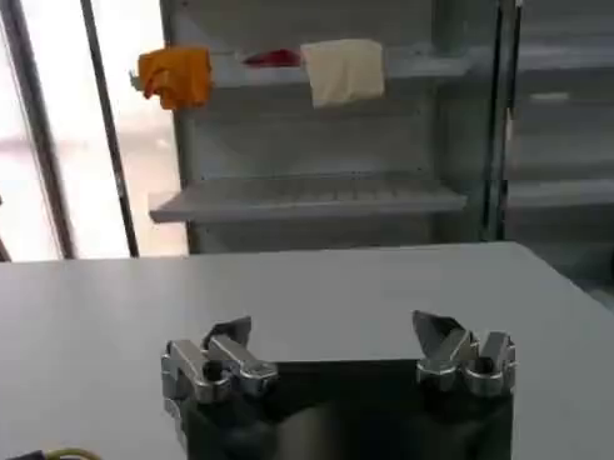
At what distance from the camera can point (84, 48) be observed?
5.547 feet

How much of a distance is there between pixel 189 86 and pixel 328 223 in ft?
2.244

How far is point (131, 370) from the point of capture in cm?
37.8

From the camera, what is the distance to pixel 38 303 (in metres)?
0.526

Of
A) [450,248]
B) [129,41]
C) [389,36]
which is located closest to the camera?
[450,248]

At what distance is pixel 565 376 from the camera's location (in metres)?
0.328

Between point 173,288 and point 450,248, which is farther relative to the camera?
point 450,248

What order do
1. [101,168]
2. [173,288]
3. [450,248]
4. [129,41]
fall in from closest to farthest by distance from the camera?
1. [173,288]
2. [450,248]
3. [129,41]
4. [101,168]

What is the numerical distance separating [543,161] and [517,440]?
4.697 feet

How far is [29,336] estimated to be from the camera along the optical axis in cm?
44.9

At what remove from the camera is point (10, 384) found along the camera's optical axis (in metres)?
0.371

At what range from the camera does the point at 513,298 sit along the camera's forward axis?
459 millimetres

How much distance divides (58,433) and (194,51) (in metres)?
1.005

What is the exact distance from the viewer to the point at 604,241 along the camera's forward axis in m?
1.478

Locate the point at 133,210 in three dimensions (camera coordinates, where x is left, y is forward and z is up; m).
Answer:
(0.764, 1.855, 0.085)

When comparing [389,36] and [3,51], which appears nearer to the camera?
[389,36]

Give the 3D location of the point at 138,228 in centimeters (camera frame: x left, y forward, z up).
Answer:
(75.1, 187.5, 0.8)

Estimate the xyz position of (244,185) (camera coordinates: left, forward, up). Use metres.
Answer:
(0.211, 1.425, 0.150)

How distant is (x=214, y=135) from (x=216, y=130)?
0.020m

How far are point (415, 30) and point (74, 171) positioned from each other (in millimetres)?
1519

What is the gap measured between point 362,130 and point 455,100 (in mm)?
344

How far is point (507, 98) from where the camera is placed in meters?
0.972

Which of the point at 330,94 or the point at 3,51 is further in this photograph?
the point at 3,51
